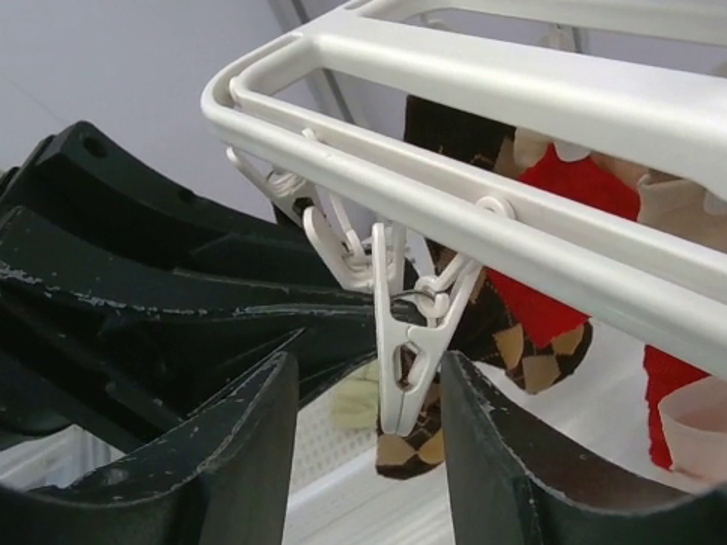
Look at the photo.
[request] What is the distance between the camera and the spot at pixel 225,386?
A. 115 millimetres
B. 188 millimetres
[reply] B. 188 millimetres
[request] What is the distance between the camera and the corner clip at 407,357?
A. 318 millimetres
B. 175 millimetres
[reply] B. 175 millimetres
[request] What is the distance between the camera and the spot at pixel 535,404?
A. 353 millimetres
B. 564 millimetres
[reply] B. 564 millimetres
